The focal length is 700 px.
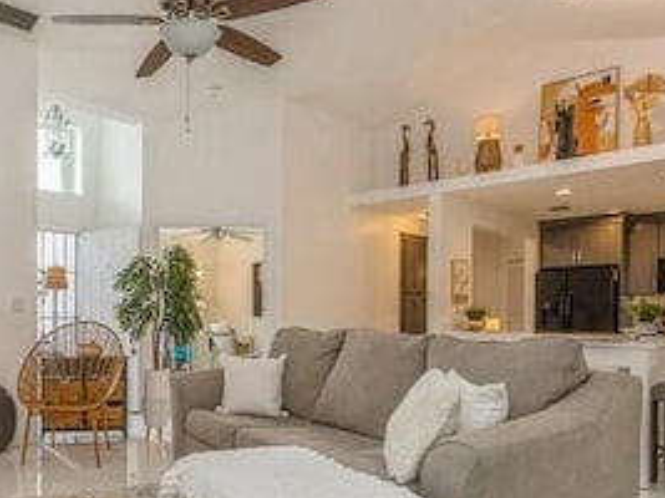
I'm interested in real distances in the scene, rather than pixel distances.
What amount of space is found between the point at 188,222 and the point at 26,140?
1.94 m

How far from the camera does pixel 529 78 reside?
7024mm

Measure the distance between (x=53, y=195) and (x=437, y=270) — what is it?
4.70 m

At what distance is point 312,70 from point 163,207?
5.99ft

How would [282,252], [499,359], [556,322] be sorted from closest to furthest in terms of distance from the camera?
1. [499,359]
2. [282,252]
3. [556,322]

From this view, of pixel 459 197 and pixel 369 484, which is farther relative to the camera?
pixel 459 197

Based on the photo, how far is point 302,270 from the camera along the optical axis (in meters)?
6.80

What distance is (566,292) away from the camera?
8468 mm

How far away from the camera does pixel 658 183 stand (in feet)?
21.7

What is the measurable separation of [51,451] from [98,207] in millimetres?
4740

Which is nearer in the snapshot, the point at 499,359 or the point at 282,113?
the point at 499,359

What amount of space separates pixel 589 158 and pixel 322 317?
2.59 meters

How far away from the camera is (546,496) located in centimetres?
248

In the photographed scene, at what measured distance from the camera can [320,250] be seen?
7040 mm

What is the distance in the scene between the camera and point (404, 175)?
740cm

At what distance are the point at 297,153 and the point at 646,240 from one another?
3858 mm

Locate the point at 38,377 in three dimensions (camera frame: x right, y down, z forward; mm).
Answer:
(-2122, 923, 4681)

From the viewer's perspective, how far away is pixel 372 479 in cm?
230

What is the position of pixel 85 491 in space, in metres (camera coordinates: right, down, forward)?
(-1.41, 1.40, 3.72)

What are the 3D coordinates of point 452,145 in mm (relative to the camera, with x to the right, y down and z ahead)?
(1068, -971, 7420)

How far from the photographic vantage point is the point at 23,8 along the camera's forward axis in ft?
15.3

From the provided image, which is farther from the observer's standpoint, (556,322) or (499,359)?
(556,322)

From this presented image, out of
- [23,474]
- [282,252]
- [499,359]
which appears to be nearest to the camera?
[499,359]
